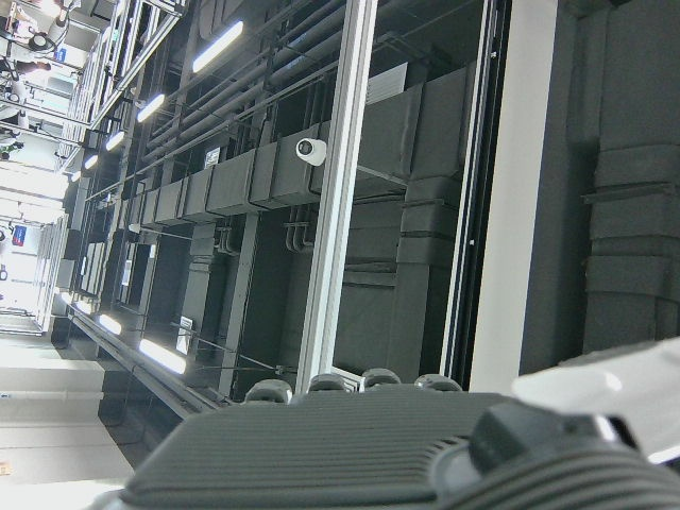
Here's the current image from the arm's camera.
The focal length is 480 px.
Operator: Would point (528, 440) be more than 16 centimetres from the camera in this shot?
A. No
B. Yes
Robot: A
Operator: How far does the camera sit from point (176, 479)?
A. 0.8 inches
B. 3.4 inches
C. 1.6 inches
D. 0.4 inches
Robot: B
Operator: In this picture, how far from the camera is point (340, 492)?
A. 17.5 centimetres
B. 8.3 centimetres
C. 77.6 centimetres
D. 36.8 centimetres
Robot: B
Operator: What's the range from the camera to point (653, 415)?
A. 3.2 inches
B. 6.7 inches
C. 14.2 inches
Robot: A
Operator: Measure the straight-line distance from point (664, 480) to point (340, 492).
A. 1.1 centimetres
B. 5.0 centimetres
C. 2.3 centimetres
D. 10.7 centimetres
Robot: B
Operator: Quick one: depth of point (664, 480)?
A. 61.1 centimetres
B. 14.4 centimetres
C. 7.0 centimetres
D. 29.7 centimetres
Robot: C
